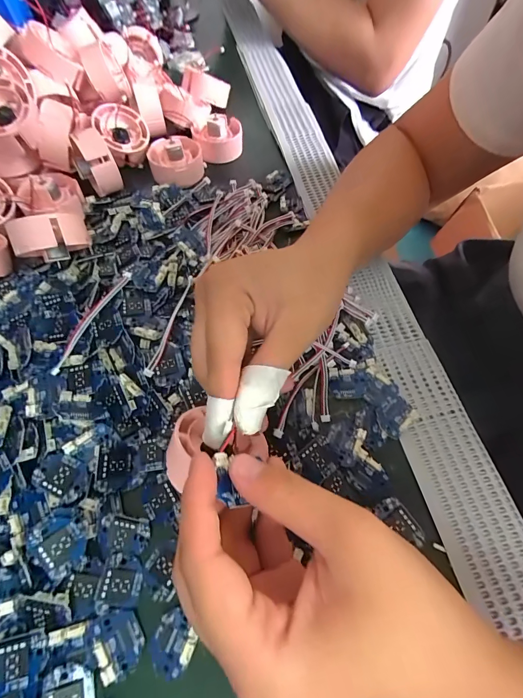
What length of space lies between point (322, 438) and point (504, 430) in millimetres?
175

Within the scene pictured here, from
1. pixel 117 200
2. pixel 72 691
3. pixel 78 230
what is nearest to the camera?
pixel 72 691

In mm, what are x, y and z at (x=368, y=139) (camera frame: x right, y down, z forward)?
(204, -397, 653)

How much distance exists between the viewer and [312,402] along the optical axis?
237 millimetres

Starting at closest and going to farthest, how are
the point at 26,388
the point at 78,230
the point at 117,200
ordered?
1. the point at 26,388
2. the point at 78,230
3. the point at 117,200

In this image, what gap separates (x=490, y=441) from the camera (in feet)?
0.943

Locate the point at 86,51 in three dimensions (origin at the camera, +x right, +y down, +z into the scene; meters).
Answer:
(-0.180, -0.306, 0.355)

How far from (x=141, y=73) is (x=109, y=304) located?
33.8cm

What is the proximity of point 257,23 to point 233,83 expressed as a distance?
0.324 m

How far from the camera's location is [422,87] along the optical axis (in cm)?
61.2

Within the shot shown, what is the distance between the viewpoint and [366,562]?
4.47 inches

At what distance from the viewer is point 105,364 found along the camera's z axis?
23.7 cm

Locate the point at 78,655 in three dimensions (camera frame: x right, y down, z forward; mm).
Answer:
(-94, 156, 174)

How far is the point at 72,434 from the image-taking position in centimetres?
21.4

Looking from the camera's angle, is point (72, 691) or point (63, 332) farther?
point (63, 332)

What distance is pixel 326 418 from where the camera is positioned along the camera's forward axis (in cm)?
23.5

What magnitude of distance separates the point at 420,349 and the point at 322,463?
0.120 metres

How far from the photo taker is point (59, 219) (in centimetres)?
25.5

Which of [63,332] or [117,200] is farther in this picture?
[117,200]

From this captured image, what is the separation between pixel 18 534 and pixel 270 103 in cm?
48.2

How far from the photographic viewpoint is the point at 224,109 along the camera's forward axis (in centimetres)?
42.0

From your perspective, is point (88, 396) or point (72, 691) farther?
point (88, 396)

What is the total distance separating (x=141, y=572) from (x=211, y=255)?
22.7 cm
